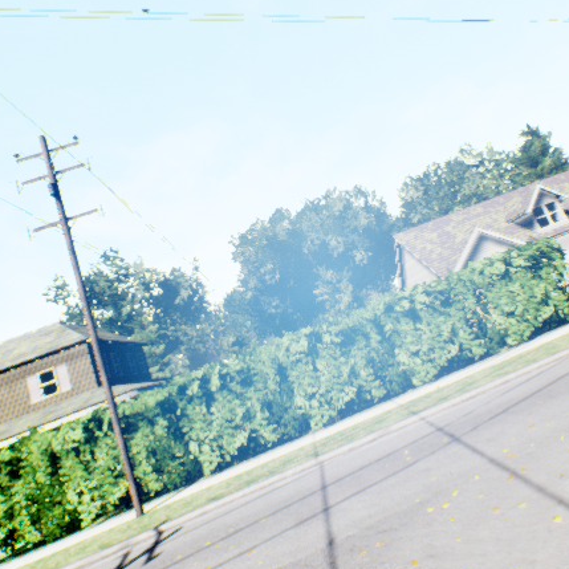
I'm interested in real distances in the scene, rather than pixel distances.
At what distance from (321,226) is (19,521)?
69082 mm

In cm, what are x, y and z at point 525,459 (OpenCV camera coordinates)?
(349, 250, 614)

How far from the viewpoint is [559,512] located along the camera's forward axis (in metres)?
4.61

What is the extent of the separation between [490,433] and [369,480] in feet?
7.73

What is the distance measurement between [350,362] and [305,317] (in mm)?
51836

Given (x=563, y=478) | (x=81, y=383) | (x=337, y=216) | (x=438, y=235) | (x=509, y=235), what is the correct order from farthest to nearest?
(x=337, y=216), (x=438, y=235), (x=81, y=383), (x=509, y=235), (x=563, y=478)

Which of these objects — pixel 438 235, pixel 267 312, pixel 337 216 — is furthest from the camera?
pixel 337 216

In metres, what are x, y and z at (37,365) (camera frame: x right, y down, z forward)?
(-14.67, 4.72, 27.10)

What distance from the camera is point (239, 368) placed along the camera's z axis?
566 inches

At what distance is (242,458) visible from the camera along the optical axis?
1520 centimetres

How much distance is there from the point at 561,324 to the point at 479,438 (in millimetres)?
10344

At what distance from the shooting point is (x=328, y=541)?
634 cm

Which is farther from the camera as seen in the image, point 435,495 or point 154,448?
point 154,448

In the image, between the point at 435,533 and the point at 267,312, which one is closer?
the point at 435,533

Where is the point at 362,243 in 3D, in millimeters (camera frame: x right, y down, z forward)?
(13601, -7145, 71454)

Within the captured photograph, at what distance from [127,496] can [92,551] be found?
11.1 feet

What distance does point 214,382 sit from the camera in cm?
1411

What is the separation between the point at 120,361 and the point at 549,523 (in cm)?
3048

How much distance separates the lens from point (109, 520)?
13.5 m

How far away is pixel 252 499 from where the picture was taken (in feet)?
32.7

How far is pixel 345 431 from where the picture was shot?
1217cm

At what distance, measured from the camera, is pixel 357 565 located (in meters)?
5.38

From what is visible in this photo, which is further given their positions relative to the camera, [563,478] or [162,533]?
[162,533]
